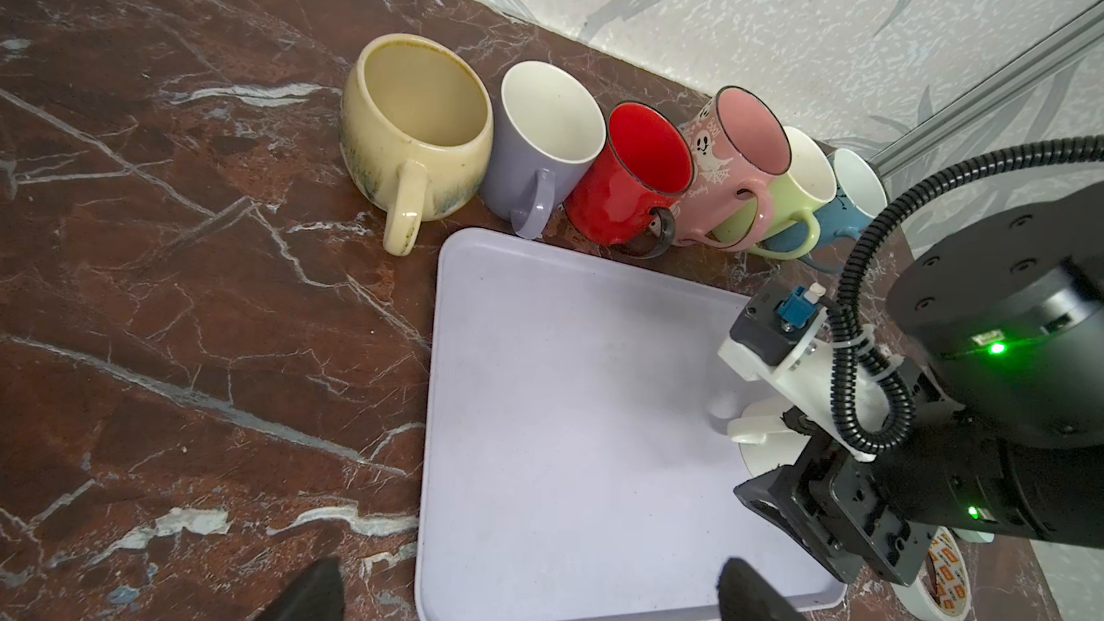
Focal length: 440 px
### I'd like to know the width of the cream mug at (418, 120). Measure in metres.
~0.104 m

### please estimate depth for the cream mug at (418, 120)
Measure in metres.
~0.336 m

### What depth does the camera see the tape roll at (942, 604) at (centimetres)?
~43.3 cm

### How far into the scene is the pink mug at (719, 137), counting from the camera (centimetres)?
~36.1 cm

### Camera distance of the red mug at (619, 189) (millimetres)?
~356 mm

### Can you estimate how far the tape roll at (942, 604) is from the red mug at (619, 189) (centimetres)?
~49.4 cm

